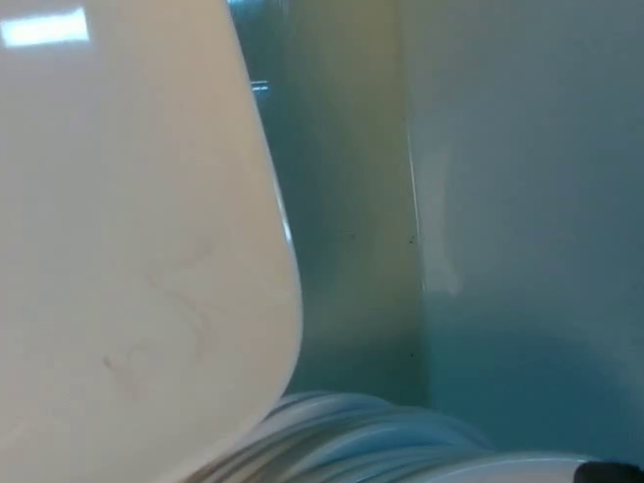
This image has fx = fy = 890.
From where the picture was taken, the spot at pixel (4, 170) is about 0.185 metres away.
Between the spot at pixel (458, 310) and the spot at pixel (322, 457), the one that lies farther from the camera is the spot at pixel (458, 310).
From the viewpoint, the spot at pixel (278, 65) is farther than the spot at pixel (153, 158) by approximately 0.062 metres.
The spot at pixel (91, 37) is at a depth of 0.188 metres.
